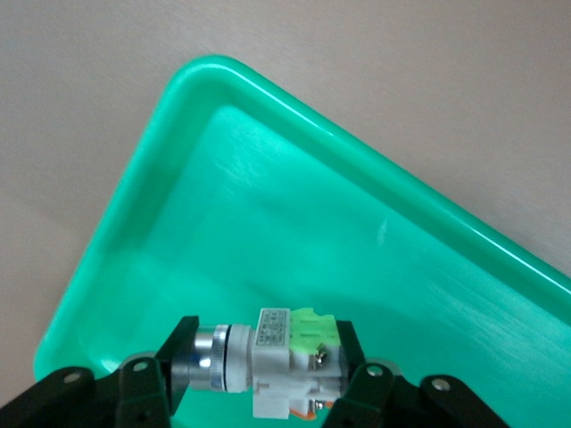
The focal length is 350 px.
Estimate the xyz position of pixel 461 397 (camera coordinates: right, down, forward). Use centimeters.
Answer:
(5.0, 5.2, 9.9)

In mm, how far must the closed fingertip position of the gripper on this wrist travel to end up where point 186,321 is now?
41

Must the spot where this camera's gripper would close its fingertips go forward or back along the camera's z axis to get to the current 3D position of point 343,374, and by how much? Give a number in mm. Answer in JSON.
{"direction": "back", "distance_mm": 42}

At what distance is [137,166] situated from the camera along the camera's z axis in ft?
0.607

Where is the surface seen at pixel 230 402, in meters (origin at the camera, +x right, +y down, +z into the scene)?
(-0.040, 0.128, 0.239)

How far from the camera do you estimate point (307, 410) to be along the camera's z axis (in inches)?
5.05

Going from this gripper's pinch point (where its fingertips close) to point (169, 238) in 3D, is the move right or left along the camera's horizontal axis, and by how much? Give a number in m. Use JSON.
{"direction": "left", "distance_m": 0.066}

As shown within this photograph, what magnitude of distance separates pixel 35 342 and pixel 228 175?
196 millimetres

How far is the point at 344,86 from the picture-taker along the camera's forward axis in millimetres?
189

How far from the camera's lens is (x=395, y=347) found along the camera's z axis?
0.703ft

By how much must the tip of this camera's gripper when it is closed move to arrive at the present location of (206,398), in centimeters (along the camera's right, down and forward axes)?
(-4.7, 6.4, 7.6)

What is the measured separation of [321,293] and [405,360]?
6.8cm

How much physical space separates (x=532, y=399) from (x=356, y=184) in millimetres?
171

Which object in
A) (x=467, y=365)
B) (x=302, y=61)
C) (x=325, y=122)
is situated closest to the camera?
(x=325, y=122)

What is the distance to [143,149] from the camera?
18.1 cm

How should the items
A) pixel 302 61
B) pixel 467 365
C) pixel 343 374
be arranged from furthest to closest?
pixel 467 365
pixel 302 61
pixel 343 374

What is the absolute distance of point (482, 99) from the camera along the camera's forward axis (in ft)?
0.595

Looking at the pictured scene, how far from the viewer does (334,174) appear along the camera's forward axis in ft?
0.649

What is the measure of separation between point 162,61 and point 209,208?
0.292ft

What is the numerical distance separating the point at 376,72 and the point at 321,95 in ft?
0.103

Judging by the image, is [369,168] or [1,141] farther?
[1,141]

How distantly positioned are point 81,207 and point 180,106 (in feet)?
0.340

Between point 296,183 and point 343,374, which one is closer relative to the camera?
point 343,374

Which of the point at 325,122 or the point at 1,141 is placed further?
the point at 1,141

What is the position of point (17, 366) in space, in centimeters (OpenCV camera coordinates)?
(-20.3, 11.1, 25.8)

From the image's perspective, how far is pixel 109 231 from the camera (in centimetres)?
19.9

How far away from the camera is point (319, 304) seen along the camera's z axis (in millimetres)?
215
